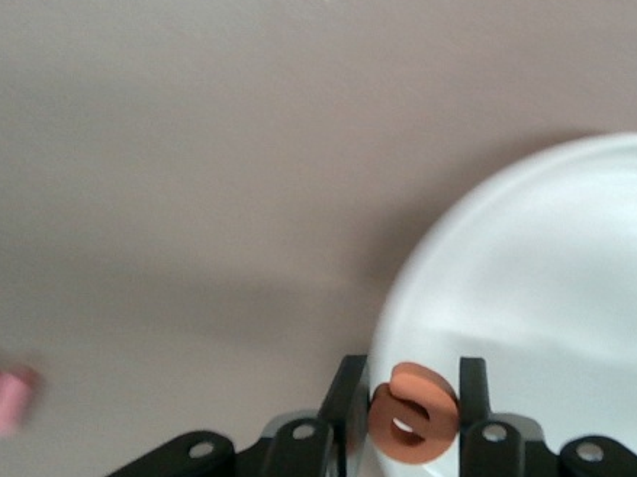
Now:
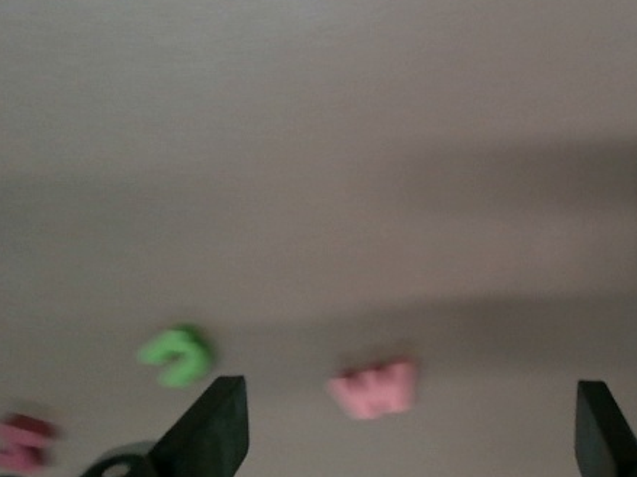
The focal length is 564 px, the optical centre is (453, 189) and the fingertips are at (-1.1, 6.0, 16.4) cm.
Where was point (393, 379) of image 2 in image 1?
[1, 395]
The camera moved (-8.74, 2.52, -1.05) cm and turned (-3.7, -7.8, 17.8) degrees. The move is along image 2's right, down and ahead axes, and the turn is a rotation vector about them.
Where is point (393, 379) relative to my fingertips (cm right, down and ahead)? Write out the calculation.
In image 1: (1, 395)
Lens distortion: small
With the camera's turn undone = (1, 395) rotated by (3.7, 7.8, -17.8) degrees = (191, 443)
Disparity in x = 191 - 393 = -202 px
Pixels from centre = 191 - 453 = -262 px
Depth = (focal length * move right - pixels from centre * move ahead) / disparity = (564 * (-8.74) - (-262) * (-1.05)) / (-202) = (-4929.36 - 275.1) / (-202) = -5204.46 / (-202) = 25.8 cm
Right of the camera = (x - centre x) * depth / focal length = (393 - 453) * 25.8 / 564 = -2.7 cm
Down from the camera = (y - centre y) * depth / focal length = (379 - 189) * 25.8 / 564 = 8.7 cm
Offset = (right, down, depth) - fingertips = (-2.7, 8.7, 25.8) - (-1.1, 6.0, 16.4) = (-1.6, 2.7, 9.4) cm
Between the fingers? no
